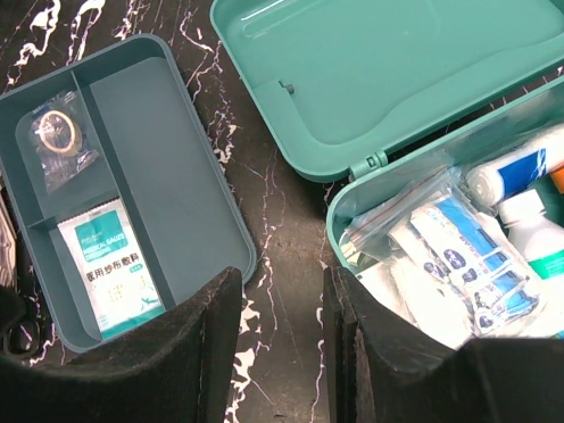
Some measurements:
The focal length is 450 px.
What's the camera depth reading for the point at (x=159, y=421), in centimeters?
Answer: 6.2 centimeters.
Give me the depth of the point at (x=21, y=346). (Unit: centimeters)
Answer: 35.7 centimeters.
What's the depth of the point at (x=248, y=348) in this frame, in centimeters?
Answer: 33.8 centimeters.
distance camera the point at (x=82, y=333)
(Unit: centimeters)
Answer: 34.6 centimeters.
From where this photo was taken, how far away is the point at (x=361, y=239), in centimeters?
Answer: 27.6 centimeters.
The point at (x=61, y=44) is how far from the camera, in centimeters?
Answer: 39.7 centimeters.
